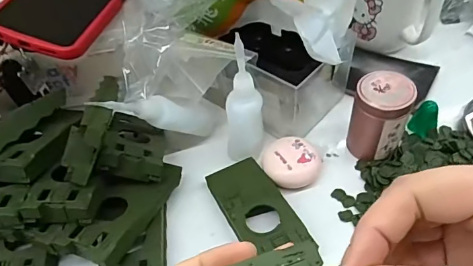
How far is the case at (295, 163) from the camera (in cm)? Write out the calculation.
Edges: (260, 162), (322, 162)
Physical span ≈ 5.2 cm
Span in pixels = 322 - 260 = 62 px
Focal length ≈ 410 px
Depth = focal length * physical span / span in pixels = 410 * 5.2 / 62 = 34.4 cm
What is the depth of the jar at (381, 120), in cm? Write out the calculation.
Edges: (390, 70), (371, 160)
Physical span ≈ 7.6 cm
Span in pixels = sqrt((390 - 371)^2 + (160 - 70)^2) = 92 px
Depth = focal length * physical span / span in pixels = 410 * 7.6 / 92 = 33.9 cm
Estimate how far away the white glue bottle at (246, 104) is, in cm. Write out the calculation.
Edges: (237, 32), (241, 159)
Physical span ≈ 10.0 cm
Span in pixels = sqrt((241 - 237)^2 + (159 - 32)^2) = 127 px
Depth = focal length * physical span / span in pixels = 410 * 10.0 / 127 = 32.3 cm
